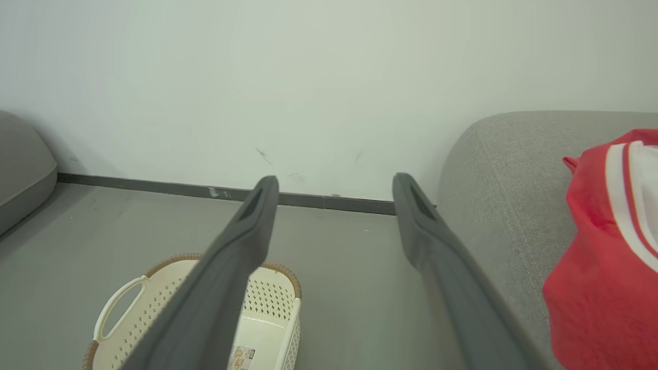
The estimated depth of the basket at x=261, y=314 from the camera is 548 millimeters.
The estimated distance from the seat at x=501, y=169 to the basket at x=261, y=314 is 468 millimeters.
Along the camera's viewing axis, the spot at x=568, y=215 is 268 millimeters out.
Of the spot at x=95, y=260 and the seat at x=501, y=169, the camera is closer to the seat at x=501, y=169.
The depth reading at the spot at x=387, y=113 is 576 millimeters.
